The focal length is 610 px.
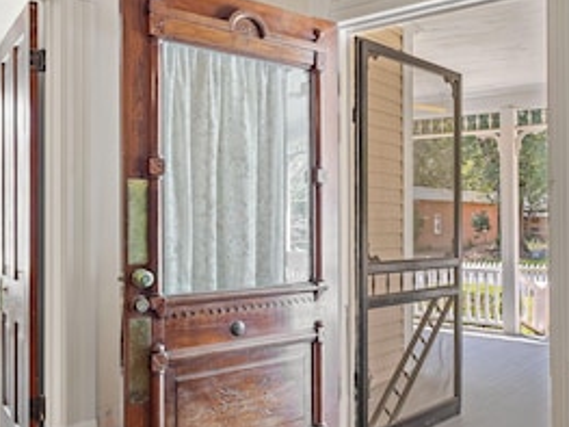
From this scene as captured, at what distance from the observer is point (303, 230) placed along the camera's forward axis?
117 inches

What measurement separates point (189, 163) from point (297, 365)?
3.48 ft

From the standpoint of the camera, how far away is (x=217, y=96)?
2.73m

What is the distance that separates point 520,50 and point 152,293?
15.6ft

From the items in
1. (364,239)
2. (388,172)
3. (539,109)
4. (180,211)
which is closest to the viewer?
(180,211)

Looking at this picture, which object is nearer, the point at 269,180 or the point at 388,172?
the point at 269,180

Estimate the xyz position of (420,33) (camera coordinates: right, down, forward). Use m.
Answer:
(1.21, -1.57, 5.28)

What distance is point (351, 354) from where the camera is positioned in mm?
3171

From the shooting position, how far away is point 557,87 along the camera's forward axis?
2.30m

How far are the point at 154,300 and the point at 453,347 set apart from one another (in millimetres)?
2467

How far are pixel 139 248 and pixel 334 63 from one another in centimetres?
134

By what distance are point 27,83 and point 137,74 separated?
0.81 metres

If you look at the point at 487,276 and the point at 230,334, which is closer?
the point at 230,334

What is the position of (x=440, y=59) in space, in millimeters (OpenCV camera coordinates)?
(1625, -1586, 6194)

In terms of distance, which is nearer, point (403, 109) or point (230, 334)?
point (230, 334)

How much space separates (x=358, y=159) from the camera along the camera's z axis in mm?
3209

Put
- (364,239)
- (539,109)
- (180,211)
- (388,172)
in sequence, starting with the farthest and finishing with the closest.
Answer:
(539,109), (388,172), (364,239), (180,211)

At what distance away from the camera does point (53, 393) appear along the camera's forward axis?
9.30 ft

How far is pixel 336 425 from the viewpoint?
119 inches

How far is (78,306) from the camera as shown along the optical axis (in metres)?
2.84

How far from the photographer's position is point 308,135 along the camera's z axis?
9.73 feet

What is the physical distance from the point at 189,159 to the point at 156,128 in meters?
0.22

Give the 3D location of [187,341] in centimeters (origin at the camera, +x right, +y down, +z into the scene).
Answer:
(-38, 52, 256)
